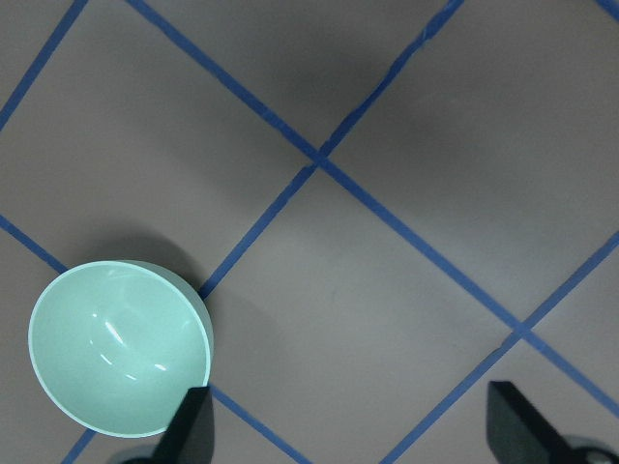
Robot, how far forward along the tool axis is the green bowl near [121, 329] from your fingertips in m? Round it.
0.24 m

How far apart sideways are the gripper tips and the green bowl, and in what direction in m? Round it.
left by 0.19 m

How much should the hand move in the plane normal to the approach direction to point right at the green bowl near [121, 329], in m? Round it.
left by 0.19 m, then down by 0.06 m

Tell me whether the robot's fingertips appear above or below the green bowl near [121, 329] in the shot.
below

